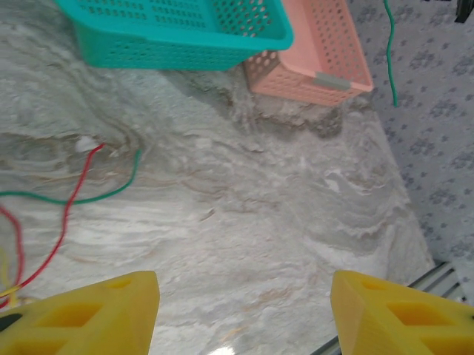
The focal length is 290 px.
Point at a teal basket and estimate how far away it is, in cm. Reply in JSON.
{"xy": [187, 35], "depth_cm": 27.0}
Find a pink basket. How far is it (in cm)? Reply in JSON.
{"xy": [321, 75], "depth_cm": 41.2}
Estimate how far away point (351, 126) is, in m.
0.563
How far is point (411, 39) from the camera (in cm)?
62.7
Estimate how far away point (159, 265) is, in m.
0.294
